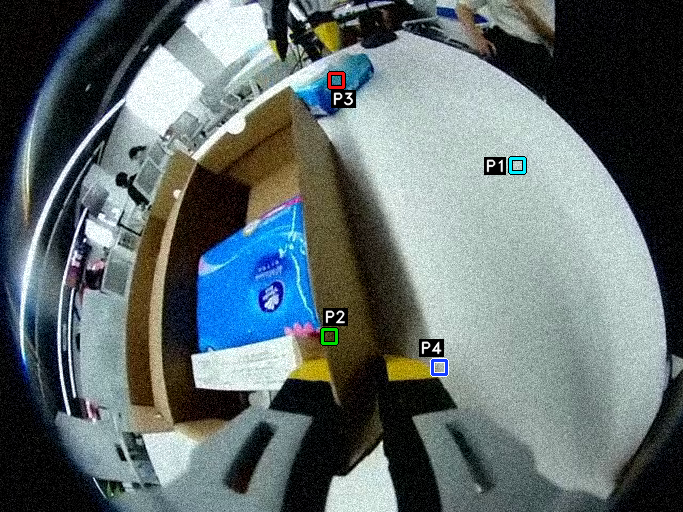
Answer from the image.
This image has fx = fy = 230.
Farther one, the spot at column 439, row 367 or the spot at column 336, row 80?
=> the spot at column 336, row 80
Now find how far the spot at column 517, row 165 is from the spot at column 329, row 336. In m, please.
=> 0.201 m
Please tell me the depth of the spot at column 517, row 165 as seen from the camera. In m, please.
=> 0.150 m
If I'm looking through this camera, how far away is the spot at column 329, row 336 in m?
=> 0.084 m
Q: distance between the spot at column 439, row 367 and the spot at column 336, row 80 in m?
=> 0.357 m
